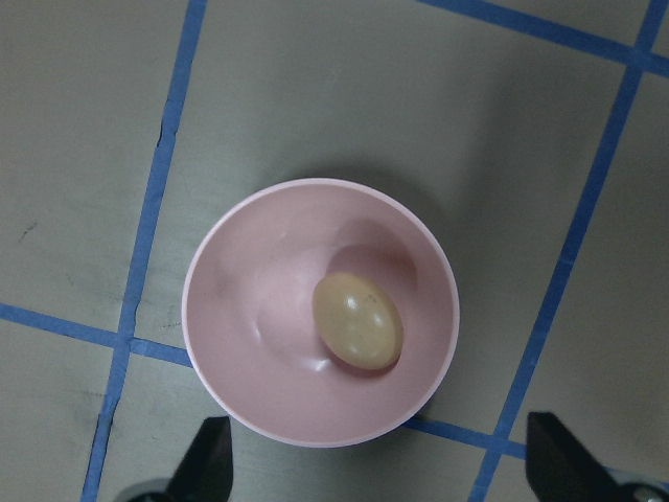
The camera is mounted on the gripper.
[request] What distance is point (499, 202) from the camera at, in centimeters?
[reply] Roughly 27.5 centimeters.
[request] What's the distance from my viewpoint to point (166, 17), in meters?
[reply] Depth: 0.263 meters.
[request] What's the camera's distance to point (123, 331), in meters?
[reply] Roughly 0.293 meters.
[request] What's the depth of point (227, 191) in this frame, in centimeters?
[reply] 27.8 centimeters.
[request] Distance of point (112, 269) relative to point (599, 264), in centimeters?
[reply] Around 28.6 centimeters.
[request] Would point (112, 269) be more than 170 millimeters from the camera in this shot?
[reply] Yep
